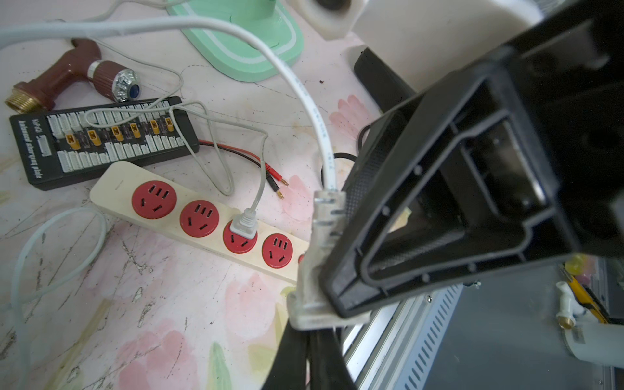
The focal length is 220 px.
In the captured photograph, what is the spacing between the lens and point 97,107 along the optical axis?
0.23 metres

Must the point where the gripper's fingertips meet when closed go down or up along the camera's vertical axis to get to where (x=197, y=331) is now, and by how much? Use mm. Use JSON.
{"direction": "down", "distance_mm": 85}

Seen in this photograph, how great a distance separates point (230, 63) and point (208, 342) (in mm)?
332

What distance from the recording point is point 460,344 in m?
0.35

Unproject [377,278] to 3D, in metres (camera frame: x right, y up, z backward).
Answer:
(0.023, -0.027, -0.071)

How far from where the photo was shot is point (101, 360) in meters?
0.19

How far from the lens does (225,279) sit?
0.25 meters

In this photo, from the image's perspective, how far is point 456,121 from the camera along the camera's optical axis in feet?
0.22

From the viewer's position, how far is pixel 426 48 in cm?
9.2

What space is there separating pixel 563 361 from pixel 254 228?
69.4 centimetres

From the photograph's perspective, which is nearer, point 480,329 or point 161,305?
point 161,305

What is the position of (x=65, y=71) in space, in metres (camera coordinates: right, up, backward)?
(-0.251, 0.115, -0.226)

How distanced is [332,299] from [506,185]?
0.07 meters

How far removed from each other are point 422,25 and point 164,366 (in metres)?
0.30

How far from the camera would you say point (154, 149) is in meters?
0.24

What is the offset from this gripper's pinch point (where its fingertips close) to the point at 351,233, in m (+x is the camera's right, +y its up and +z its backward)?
(0.014, 0.037, 0.024)

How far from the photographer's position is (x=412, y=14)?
8.4 centimetres

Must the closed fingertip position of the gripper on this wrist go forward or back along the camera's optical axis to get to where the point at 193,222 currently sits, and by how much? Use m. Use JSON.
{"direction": "forward", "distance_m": 0.129}

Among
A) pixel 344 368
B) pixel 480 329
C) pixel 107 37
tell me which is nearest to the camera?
pixel 344 368

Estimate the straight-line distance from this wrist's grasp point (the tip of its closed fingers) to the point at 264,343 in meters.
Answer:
0.19

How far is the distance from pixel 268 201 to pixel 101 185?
0.17 m

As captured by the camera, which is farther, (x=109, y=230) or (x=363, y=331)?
(x=363, y=331)

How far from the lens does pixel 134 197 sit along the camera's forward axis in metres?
0.21

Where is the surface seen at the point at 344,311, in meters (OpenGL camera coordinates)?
(0.012, -0.037, -0.071)

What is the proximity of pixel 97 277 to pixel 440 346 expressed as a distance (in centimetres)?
44.9

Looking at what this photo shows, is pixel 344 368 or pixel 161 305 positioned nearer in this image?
pixel 344 368

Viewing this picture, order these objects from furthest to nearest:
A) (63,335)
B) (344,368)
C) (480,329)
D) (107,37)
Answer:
1. (480,329)
2. (107,37)
3. (63,335)
4. (344,368)
